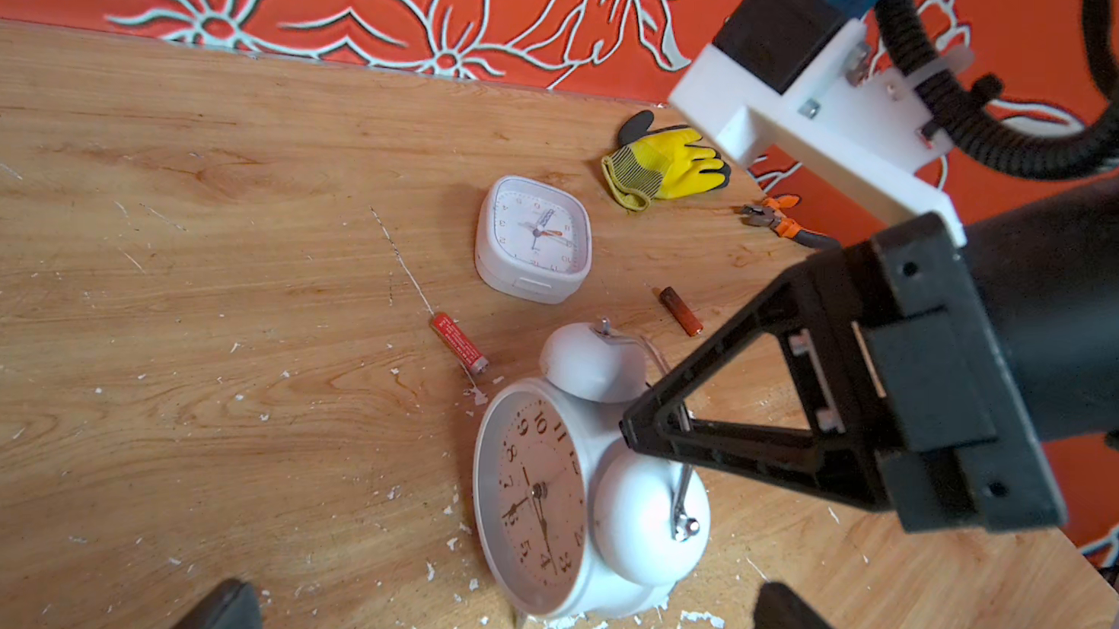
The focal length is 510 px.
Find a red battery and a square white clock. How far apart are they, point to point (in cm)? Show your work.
Red battery: at (451, 335), depth ≈ 35.4 cm
Square white clock: at (533, 243), depth ≈ 41.3 cm
Difference in the image plane ≈ 8.9 cm
Depth difference = 41.3 - 35.4 = 5.9 cm
Straight-line distance = √(difference in the image plane² + depth difference²) = √(8.9² + 5.9²) = 10.7 cm
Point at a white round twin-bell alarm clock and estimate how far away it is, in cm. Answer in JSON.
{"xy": [583, 544], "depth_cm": 21.2}
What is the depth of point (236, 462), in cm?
26.7
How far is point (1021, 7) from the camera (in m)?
0.54
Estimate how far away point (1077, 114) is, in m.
0.52
